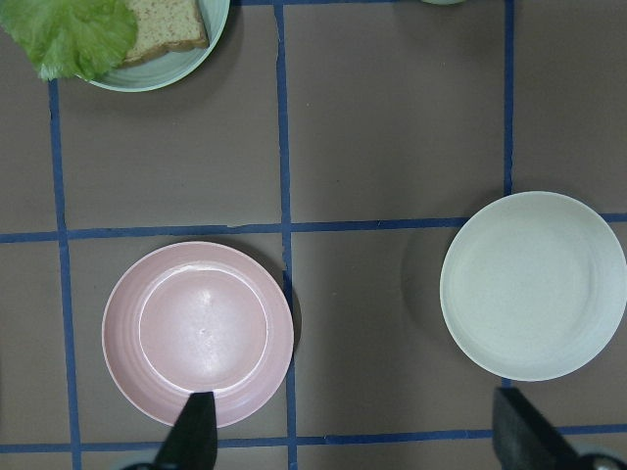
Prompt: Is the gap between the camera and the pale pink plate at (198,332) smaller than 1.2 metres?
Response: yes

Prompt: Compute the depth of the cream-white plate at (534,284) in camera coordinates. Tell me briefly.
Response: 0.501 metres, roughly.

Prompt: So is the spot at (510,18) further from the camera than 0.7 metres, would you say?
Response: no

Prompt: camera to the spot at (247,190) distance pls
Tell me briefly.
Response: Depth: 0.496 metres.

